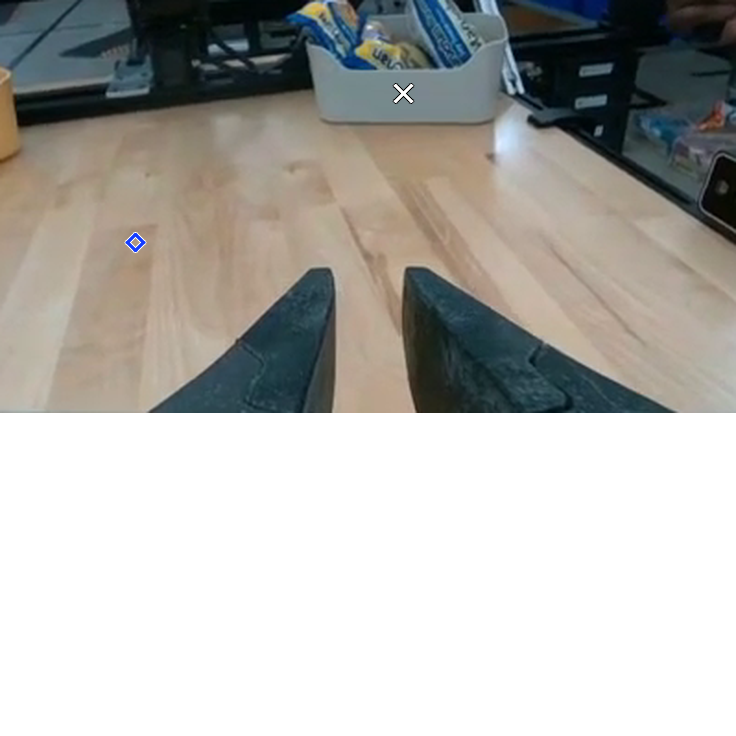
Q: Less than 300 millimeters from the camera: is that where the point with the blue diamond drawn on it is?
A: No.
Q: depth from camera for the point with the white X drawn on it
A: From the lens, the point with the white X drawn on it is about 582 millimeters away.
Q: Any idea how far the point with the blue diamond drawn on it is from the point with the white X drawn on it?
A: Taking depth into account, the point with the blue diamond drawn on it and the point with the white X drawn on it are 291 millimeters apart.
